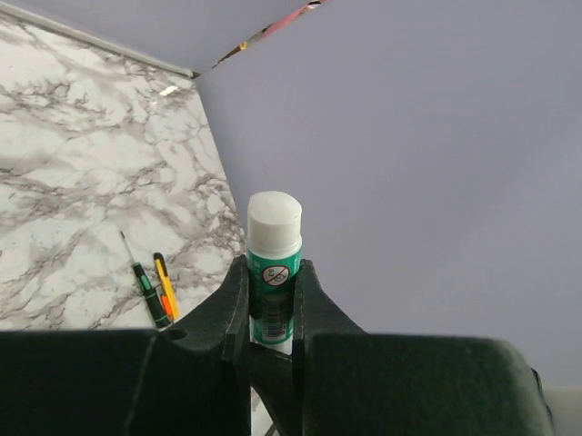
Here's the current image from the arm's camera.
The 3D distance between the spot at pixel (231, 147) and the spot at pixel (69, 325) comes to 0.506 metres.
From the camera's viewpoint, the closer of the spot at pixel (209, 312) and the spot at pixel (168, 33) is the spot at pixel (209, 312).
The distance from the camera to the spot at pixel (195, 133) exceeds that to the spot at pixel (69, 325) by 0.322 metres.
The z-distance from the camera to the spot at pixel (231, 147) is 0.800 metres.
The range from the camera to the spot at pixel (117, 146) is 0.531 metres.
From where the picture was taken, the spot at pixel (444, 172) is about 0.639 metres away.
